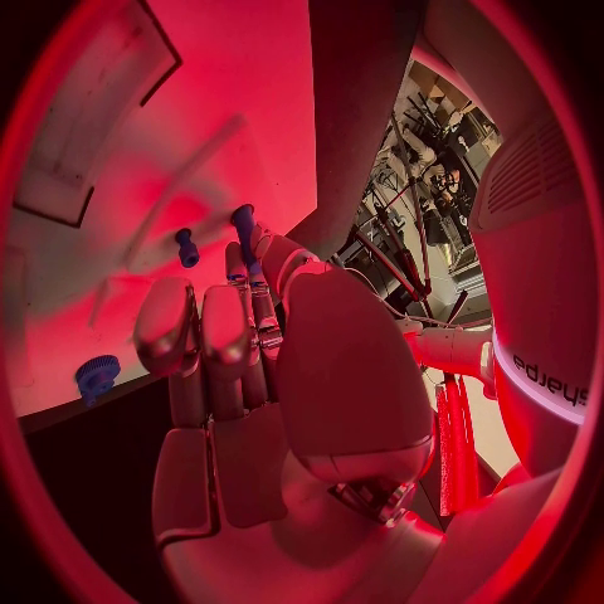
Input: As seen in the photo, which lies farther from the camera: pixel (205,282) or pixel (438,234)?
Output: pixel (438,234)
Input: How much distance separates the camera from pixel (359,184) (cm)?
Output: 26.4
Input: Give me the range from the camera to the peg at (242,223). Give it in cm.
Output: 12.3
